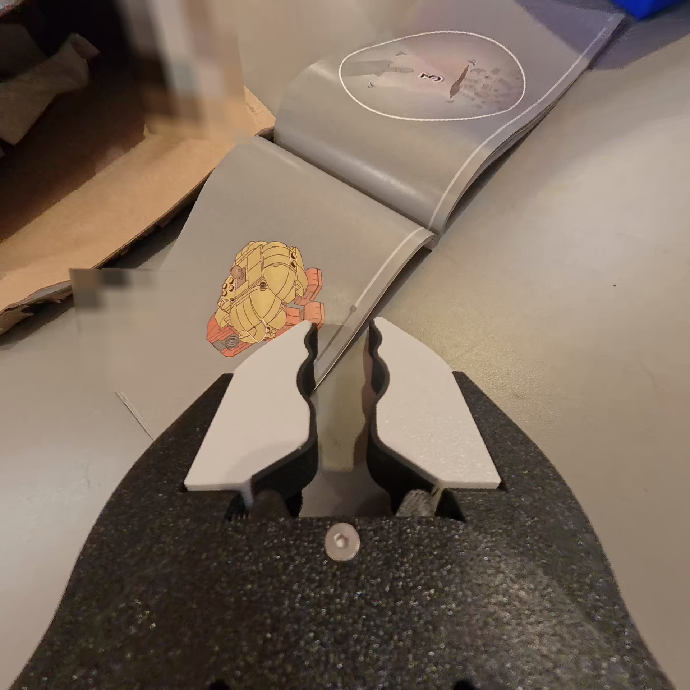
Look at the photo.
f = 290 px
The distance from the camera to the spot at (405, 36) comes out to 19.7 centimetres.
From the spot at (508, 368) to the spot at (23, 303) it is 28.5 centimetres.
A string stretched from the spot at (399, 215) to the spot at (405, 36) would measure 15.1 centimetres.
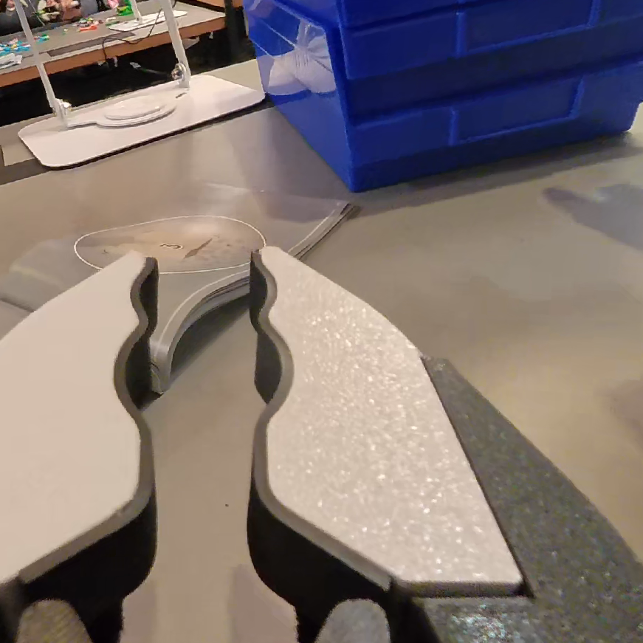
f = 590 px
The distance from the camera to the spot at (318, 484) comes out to 7.6 centimetres.
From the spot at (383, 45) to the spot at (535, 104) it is 10.4 centimetres.
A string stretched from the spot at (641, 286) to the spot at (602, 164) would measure 13.0 centimetres.
